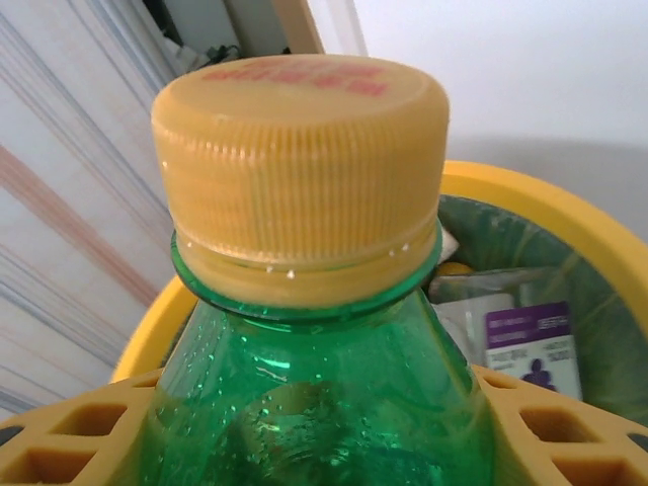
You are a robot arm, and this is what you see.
Prompt: Quick check: the cap wider than 0.8 inches? Reply YES or NO.
Response: YES

Prompt: Camera distance of the cap? I need it in inches.
Response: 2.0

Prompt: Can you estimate how far the cap @ (302, 161) is from the bottle @ (316, 372)? I need it in inches.
Response: 1.3

Prompt: Where along the depth axis is the bottle, counting from the camera? I need it in inches.
Response: 2.4

Prompt: How far off is the bin from whoever took this picture? I need it in inches.
Response: 8.9

